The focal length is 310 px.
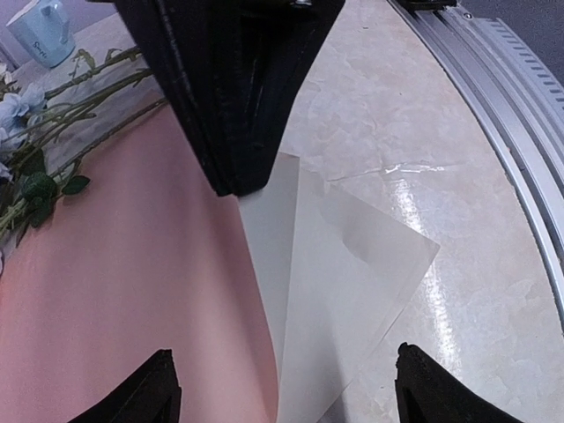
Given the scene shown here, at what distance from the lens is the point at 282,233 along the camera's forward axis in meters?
0.182

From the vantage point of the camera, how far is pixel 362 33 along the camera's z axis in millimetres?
263

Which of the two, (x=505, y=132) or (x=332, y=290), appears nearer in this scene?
(x=332, y=290)

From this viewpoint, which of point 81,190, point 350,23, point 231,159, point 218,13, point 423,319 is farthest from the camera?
point 350,23

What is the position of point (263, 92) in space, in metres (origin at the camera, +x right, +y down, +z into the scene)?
(-0.006, -0.039, 0.097)

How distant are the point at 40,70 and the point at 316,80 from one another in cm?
48.0

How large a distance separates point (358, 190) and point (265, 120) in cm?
10.6

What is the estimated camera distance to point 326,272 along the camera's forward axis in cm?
16.8

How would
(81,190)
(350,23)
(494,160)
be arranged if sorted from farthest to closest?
1. (350,23)
2. (81,190)
3. (494,160)

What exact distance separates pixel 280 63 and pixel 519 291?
0.176 m

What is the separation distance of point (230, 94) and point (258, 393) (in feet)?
0.464

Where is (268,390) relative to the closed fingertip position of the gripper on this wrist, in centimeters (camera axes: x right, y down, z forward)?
(-0.9, 4.2, 4.9)

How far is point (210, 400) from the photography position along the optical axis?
0.472 feet

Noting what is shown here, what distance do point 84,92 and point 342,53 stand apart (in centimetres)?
29.3

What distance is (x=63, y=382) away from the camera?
154 millimetres

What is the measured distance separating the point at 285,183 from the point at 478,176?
0.130 metres

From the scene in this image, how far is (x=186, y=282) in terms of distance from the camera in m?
0.176

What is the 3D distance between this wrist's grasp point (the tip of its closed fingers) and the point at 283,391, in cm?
6.4

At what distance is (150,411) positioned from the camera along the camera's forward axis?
72 millimetres

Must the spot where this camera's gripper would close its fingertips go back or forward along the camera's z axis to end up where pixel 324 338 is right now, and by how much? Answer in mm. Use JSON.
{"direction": "forward", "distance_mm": 58}

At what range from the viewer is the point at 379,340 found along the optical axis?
147mm

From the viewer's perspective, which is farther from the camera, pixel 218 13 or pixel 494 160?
pixel 494 160

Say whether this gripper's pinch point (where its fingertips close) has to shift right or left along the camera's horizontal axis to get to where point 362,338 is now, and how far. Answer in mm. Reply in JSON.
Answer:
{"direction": "right", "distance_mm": 40}

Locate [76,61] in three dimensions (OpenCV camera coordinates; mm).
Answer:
(-302, -220, 348)

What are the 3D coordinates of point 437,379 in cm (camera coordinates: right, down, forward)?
(4.1, 4.5, 6.8)

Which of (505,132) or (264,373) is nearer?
(264,373)

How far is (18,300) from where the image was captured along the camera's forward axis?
188mm
